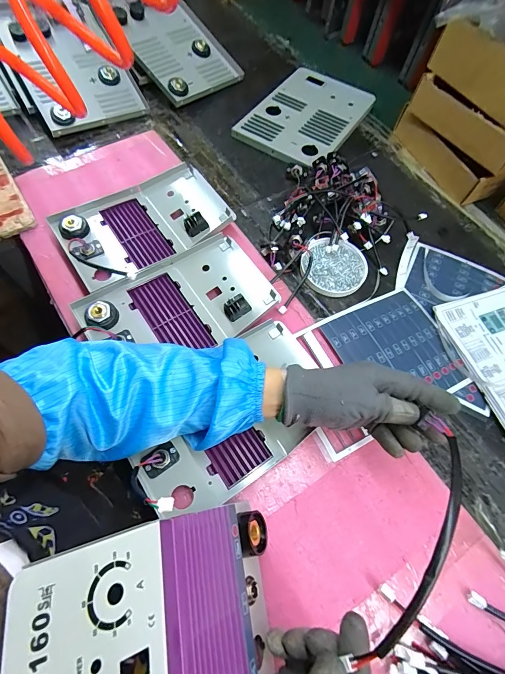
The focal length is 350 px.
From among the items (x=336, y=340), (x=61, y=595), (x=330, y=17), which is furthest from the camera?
(x=330, y=17)

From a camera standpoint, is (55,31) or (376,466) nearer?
(376,466)

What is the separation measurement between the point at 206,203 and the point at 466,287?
41.9 centimetres

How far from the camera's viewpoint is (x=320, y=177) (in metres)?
0.594

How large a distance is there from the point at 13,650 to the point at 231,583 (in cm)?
15.8

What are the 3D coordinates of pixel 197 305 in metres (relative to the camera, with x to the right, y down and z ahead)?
(-0.074, -0.043, 0.473)

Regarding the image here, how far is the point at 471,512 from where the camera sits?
39.5 centimetres

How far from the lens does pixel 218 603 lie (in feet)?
0.867

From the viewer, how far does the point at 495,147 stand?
0.542 meters

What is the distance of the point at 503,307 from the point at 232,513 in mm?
487

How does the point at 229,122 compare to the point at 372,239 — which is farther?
the point at 229,122

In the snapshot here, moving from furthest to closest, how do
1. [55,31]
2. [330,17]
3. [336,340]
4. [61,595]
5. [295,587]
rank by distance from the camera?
[330,17] > [55,31] > [336,340] > [295,587] > [61,595]

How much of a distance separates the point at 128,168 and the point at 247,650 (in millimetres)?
676

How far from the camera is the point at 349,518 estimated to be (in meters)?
0.378

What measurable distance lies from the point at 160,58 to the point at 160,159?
0.290 metres

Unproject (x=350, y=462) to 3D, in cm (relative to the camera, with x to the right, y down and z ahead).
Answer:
(11.4, 14.5, 40.4)

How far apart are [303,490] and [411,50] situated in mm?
897

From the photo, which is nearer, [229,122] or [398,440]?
[398,440]

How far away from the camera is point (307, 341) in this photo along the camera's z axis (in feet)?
1.527

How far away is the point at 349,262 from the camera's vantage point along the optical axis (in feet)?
1.762

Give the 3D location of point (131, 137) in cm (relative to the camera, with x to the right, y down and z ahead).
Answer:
(-22.5, -37.0, 64.6)

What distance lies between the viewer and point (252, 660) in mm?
272

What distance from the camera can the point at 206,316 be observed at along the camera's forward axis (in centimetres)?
46.7
